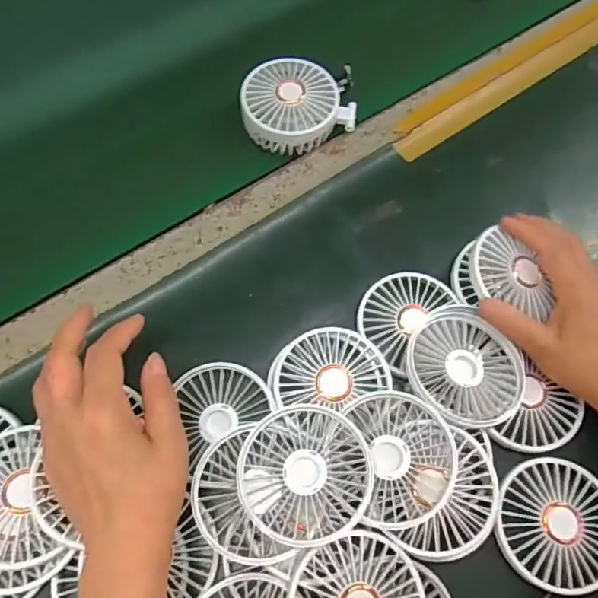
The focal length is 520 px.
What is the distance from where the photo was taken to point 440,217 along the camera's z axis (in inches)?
18.36

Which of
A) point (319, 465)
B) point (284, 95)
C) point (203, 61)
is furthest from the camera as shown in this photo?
point (203, 61)

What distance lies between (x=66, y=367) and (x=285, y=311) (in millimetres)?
177

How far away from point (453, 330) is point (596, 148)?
257mm

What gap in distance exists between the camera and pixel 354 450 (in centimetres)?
35.8

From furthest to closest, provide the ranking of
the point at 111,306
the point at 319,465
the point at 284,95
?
the point at 284,95 → the point at 111,306 → the point at 319,465

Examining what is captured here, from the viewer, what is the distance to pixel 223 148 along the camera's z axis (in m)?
0.52

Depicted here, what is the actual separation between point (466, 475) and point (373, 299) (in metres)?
0.15

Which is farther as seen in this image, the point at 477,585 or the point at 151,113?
the point at 151,113

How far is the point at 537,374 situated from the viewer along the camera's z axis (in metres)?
0.40

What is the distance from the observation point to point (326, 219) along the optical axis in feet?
1.51

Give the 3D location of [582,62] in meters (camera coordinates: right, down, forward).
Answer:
(0.299, -0.249, 0.544)

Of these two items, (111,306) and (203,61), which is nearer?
(111,306)

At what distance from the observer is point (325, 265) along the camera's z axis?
446mm

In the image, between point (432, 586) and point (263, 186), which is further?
point (263, 186)

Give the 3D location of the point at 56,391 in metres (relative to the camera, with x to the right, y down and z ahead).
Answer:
(-0.147, 0.056, 0.312)

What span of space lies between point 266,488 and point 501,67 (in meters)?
0.47

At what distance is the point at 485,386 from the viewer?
383 millimetres

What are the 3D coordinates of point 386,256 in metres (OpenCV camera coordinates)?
(0.077, -0.038, 0.453)

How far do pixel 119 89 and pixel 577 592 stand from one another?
1.856ft

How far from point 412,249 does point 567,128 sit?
0.21 metres

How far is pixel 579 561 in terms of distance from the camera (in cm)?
35.8

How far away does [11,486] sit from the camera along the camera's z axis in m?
0.34
